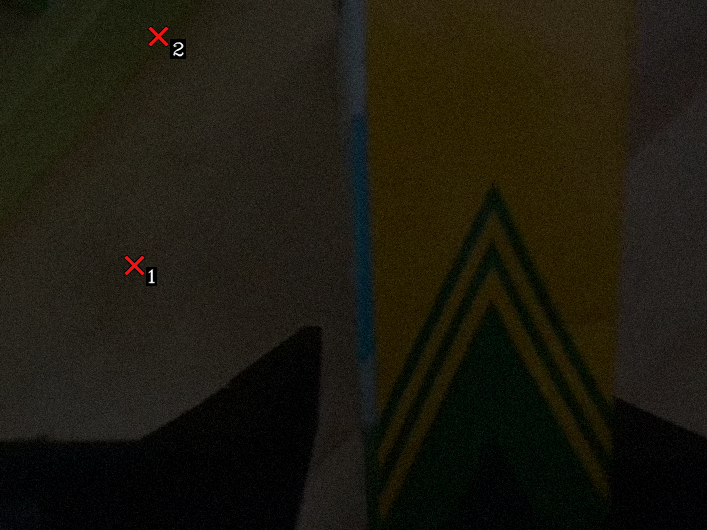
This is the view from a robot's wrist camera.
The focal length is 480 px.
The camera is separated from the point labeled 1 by one hundred fifteen millimetres.
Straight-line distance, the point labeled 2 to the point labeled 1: fifty-three millimetres.
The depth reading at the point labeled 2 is one hundred eight millimetres.
